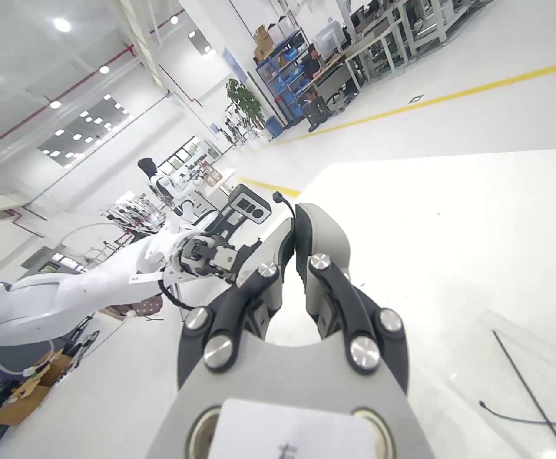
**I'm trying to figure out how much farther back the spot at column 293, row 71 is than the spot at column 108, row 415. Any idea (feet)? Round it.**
8 feet.

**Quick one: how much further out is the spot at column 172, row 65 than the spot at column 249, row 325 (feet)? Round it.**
18 feet.

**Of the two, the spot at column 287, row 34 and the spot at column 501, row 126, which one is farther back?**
The spot at column 287, row 34.

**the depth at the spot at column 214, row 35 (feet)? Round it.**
13 feet.

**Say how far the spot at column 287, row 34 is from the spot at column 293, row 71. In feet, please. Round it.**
2 feet.

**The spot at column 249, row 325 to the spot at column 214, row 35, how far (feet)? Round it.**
18 feet.

